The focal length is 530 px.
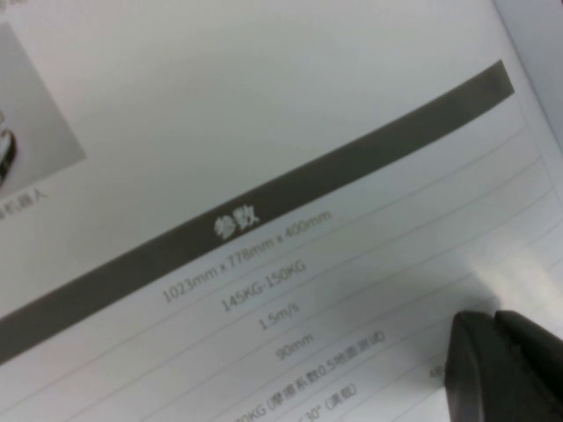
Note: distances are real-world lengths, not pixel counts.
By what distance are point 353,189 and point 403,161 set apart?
0.049 feet

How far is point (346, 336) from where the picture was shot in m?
0.123

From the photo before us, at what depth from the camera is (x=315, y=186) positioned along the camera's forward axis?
120mm

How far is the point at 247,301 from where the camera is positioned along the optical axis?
11.7 centimetres

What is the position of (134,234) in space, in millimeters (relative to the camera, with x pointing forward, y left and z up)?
(109, 30, -3)

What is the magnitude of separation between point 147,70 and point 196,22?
1.5 centimetres

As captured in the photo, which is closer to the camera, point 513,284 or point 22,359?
point 22,359

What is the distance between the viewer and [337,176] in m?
0.122

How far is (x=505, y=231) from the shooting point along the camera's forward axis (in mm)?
135

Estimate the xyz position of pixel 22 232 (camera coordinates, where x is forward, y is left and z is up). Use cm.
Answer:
(10.3, 4.9, -0.3)

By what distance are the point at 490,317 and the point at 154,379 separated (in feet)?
0.226

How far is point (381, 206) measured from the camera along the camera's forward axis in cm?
12.5

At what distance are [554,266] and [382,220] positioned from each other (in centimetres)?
5.2

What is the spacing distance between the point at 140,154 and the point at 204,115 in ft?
0.051

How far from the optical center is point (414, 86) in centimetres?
13.3

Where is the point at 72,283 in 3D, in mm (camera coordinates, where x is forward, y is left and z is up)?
(105, 41, -13)

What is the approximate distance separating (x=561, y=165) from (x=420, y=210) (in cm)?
4.4

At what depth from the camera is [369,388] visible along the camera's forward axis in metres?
0.125

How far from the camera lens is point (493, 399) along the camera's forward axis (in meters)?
0.078
